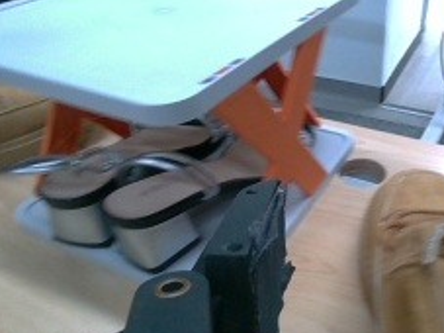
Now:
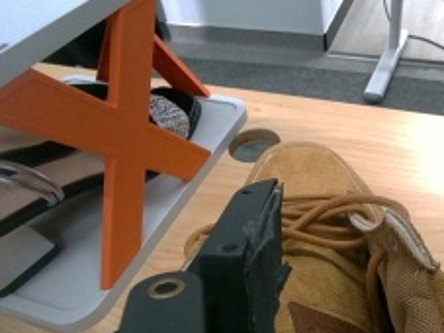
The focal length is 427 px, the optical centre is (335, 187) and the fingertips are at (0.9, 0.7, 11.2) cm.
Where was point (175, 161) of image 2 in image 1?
[305, 176]
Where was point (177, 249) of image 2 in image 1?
[299, 253]
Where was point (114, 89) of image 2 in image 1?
[286, 105]
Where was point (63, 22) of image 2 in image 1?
[274, 47]
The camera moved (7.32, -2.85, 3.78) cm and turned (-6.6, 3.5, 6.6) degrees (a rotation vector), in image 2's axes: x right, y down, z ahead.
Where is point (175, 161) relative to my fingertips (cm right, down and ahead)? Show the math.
Same point in image 1: (305, 176)
Lens distortion: small
With the camera's turn undone = (305, 176) rotated by (6.6, -3.5, -6.6) degrees = (274, 131)
Parallax in x = 274 - 175 = 99 px
Pixels from centre = 274 - 335 = -61 px
Depth = (focal length × move right - pixels from centre × move ahead) / parallax = (427 × 7.32 - (-61) × 3.78) / 99 = (3125.64 - (-230.58)) / 99 = 3356.22 / 99 = 33.9 cm
Right of the camera = (x - centre x) × depth / focal length = (175 - 335) × 33.9 / 427 = -12.7 cm
Down from the camera = (y - centre y) × depth / focal length = (161 - 187) × 33.9 / 427 = -2.1 cm
Offset = (right, down, depth) - fingertips = (-12.7, -2.1, 33.9) - (0.9, 0.7, 11.2) = (-13.6, -2.8, 22.7) cm
If I closed now, would that point be between the fingertips? no
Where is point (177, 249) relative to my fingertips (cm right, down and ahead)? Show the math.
Same point in image 1: (299, 253)
Lens distortion: small
With the camera's turn undone = (299, 253) rotated by (6.6, -3.5, -6.6) degrees = (278, 209)
Parallax in x = 278 - 177 = 101 px
Pixels from centre = 278 - 335 = -57 px
Depth = (focal length × move right - pixels from centre × move ahead) / parallax = (427 × 7.32 - (-57) × 3.78) / 101 = (3125.64 - (-215.46)) / 101 = 3341.1 / 101 = 33.1 cm
Right of the camera = (x - centre x) × depth / focal length = (177 - 335) × 33.1 / 427 = -12.2 cm
Down from the camera = (y - centre y) × depth / focal length = (249 - 187) × 33.1 / 427 = 4.8 cm
Offset = (right, down, depth) - fingertips = (-12.2, 4.8, 33.1) - (0.9, 0.7, 11.2) = (-13.1, 4.1, 21.9) cm
If I closed now, would that point be between the fingertips? no
